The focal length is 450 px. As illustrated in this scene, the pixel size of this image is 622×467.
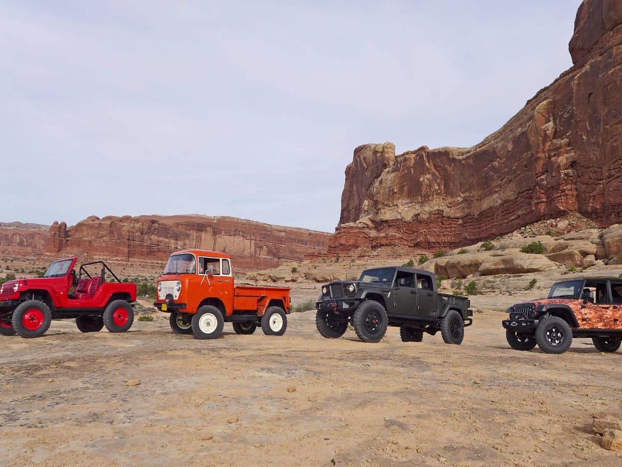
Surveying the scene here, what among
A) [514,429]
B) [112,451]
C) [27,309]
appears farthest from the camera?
[27,309]

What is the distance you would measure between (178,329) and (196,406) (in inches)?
369

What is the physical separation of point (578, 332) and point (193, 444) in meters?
10.4

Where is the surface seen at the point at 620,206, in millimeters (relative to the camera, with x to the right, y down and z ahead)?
(32099, -2802, 46077)

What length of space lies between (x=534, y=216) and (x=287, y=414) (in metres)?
61.3

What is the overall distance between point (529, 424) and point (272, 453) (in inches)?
110

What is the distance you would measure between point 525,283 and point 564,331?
853 inches

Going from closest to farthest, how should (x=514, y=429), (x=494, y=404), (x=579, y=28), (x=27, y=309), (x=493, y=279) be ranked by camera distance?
(x=514, y=429) < (x=494, y=404) < (x=27, y=309) < (x=493, y=279) < (x=579, y=28)

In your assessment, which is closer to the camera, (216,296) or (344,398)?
(344,398)

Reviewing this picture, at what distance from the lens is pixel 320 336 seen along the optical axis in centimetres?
1461

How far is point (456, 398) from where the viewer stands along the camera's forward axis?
5854 millimetres

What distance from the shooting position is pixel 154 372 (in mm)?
7155

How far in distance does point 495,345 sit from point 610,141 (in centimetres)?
4476

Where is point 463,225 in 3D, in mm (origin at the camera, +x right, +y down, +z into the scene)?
(26785, -1361, 79085)

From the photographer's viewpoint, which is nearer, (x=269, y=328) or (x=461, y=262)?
(x=269, y=328)

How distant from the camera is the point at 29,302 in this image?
12462mm

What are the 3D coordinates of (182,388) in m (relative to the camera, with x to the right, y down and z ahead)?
(-1.70, 2.06, 6.10)

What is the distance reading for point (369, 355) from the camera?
31.0 ft

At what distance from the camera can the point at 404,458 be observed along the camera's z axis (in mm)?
3790

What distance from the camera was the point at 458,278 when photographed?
43.8 metres

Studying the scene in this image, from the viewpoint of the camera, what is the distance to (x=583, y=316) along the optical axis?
36.0 feet

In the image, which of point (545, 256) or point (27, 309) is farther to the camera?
point (545, 256)

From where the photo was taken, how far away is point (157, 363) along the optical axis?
7841 millimetres
